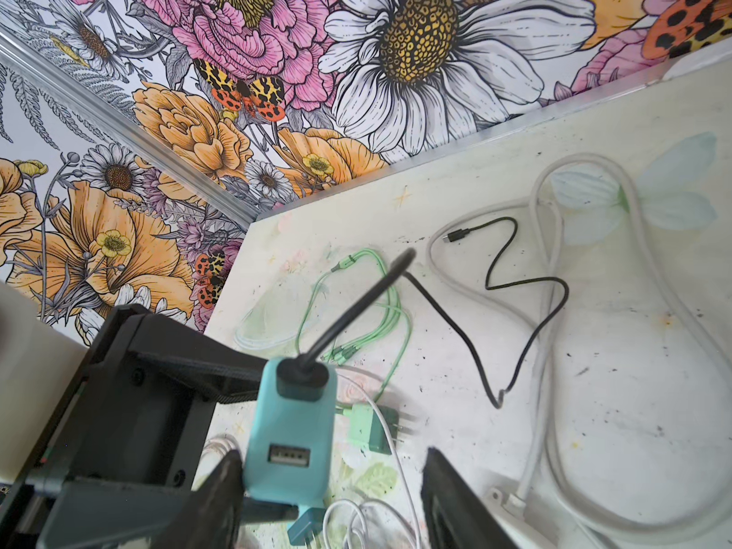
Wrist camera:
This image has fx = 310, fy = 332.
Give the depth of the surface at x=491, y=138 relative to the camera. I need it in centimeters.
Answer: roughly 42.6 cm
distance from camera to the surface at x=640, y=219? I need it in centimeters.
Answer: roughly 27.1 cm
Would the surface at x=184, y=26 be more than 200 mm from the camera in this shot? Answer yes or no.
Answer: yes
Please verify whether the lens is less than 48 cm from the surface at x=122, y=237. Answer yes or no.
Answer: no
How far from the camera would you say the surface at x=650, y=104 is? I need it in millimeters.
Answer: roughly 314 mm
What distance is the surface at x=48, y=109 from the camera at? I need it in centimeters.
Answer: roughly 57.9 cm
